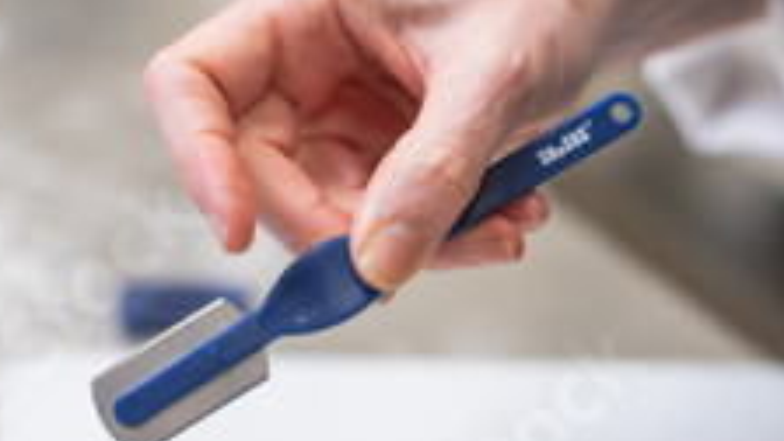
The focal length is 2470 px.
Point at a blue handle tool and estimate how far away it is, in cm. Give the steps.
Position in the image: (316, 295)
Opposite edges: (106, 421), (631, 99)
Span in the image = sqrt((631 - 106)^2 + (421 - 99)^2) = 616 px
Actual span ≈ 15.8 cm
Depth = focal length * actual span / span in the image = 2470 * 15.8 / 616 = 63.4 cm
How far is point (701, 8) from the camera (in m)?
0.764
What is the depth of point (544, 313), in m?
0.852
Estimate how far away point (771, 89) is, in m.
0.801
